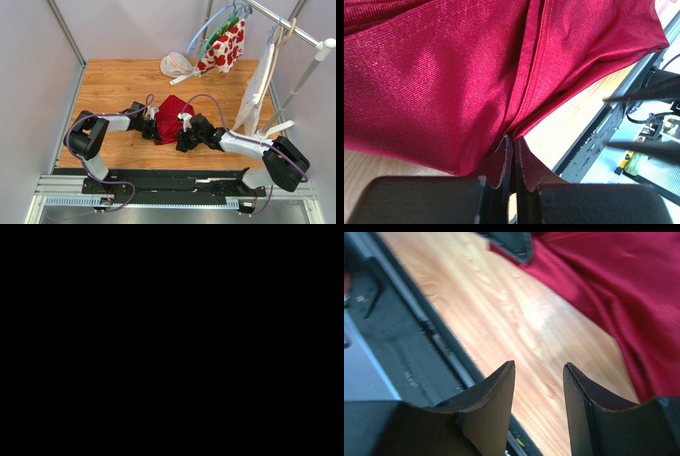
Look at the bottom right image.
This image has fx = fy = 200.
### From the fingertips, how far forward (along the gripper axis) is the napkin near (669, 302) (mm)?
32 millimetres

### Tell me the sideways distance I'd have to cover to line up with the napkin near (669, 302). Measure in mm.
right 94 millimetres

